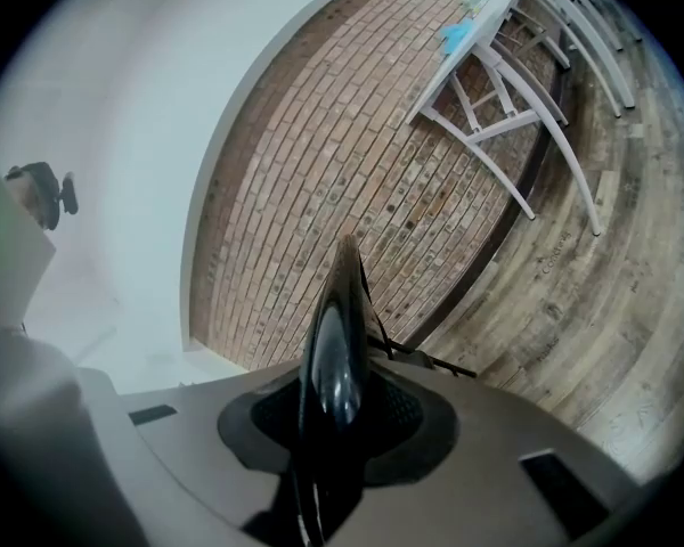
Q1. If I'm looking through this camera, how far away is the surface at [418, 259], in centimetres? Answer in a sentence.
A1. The estimated depth of the surface at [418, 259] from the camera is 75.9 centimeters.

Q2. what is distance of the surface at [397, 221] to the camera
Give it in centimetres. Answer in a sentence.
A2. From where the picture was taken, the surface at [397, 221] is about 70.4 centimeters away.

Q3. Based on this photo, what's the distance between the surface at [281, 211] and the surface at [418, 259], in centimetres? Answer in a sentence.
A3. distance from the surface at [281, 211] to the surface at [418, 259] is roughly 66.3 centimeters

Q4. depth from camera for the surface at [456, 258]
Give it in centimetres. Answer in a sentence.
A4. Looking through the camera, the surface at [456, 258] is about 74.6 centimeters away.

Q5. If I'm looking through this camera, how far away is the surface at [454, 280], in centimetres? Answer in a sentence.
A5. Relative to the camera, the surface at [454, 280] sits at a depth of 79.0 centimeters.

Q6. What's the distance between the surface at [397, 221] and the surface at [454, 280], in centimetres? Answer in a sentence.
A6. Between the surface at [397, 221] and the surface at [454, 280], the distance is 43.2 centimeters.

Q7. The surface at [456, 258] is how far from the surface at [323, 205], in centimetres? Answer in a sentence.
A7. Measured in 3D, the distance from the surface at [323, 205] to the surface at [456, 258] is 67.0 centimeters.

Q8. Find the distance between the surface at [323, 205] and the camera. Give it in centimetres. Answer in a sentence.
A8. The image puts the surface at [323, 205] at a depth of 69.8 centimeters.

